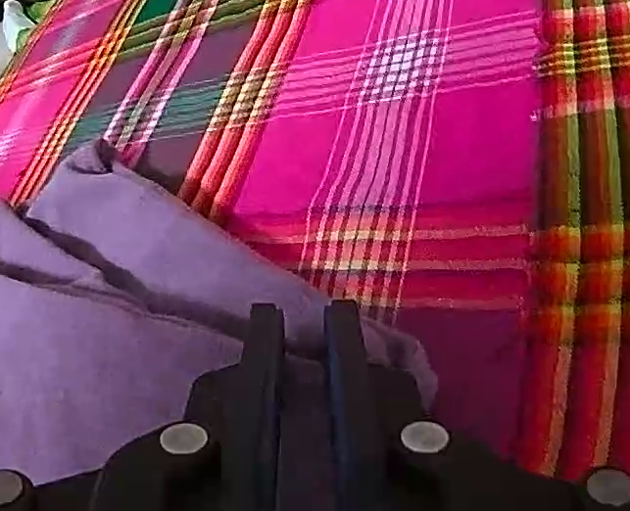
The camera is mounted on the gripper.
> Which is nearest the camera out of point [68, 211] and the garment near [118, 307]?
The garment near [118, 307]
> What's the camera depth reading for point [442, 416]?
~0.13 meters
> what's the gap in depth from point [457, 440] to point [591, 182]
~0.05 meters
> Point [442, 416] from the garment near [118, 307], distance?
~0.09 meters
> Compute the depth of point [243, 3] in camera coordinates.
~0.27 meters
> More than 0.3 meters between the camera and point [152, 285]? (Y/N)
N
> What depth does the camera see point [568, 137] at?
~0.14 meters
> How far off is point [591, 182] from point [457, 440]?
~0.08 meters
